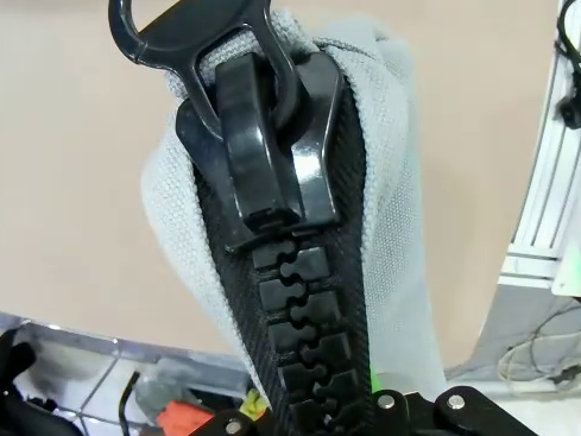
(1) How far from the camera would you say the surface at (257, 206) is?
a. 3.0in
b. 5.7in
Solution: a. 3.0in
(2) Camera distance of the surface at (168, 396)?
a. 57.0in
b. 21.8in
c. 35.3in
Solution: a. 57.0in
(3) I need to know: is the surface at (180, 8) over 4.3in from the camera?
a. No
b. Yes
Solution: a. No
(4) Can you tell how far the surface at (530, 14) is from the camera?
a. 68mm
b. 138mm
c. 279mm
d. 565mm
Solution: c. 279mm
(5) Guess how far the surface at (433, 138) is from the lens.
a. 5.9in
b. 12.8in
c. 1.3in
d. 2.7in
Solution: b. 12.8in
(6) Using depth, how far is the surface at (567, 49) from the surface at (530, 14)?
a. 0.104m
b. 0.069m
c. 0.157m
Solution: c. 0.157m
